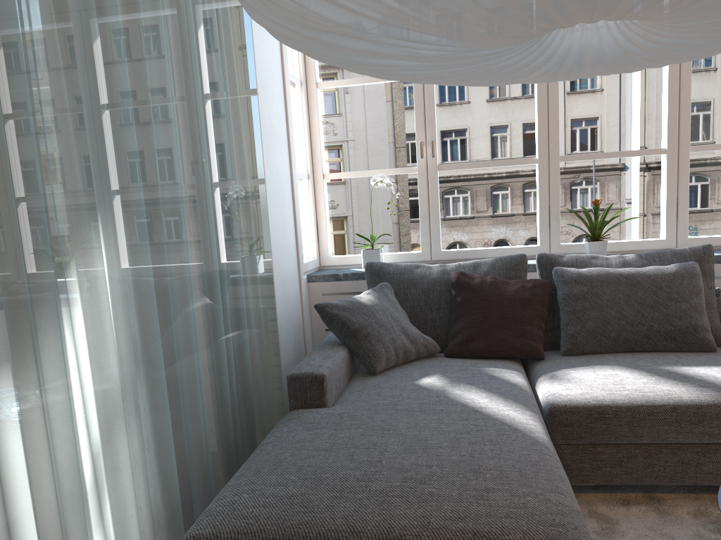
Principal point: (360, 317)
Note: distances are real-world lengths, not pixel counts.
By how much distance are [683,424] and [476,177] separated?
57.7 metres

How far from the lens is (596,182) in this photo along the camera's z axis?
52802 mm

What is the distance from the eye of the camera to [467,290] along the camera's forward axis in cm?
299

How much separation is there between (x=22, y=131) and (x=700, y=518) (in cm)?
235

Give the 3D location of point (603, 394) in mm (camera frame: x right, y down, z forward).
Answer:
(895, 288, 2297)

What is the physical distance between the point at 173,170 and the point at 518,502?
140 cm

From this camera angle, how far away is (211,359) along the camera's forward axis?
7.18ft

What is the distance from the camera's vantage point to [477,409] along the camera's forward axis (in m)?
2.16

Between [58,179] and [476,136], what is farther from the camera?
[476,136]

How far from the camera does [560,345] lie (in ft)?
9.77

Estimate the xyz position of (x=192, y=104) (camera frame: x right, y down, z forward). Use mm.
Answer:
(-569, -721, 2110)

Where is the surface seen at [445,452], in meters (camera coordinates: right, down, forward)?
(0.24, 0.39, 1.80)

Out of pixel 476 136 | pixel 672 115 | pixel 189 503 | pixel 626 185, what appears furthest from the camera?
pixel 476 136

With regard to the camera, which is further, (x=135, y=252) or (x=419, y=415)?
(x=419, y=415)

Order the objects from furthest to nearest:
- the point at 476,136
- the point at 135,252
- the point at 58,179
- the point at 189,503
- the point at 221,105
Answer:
the point at 476,136 → the point at 221,105 → the point at 189,503 → the point at 135,252 → the point at 58,179

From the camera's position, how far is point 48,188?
1.36 meters

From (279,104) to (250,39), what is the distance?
0.44 m

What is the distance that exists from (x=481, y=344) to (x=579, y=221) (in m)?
54.9

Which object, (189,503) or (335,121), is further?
(335,121)

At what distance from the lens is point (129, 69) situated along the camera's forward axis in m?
1.71

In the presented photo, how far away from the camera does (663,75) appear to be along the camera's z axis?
3101 centimetres

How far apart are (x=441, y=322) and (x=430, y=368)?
1.25 feet

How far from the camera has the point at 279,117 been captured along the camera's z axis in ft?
10.3
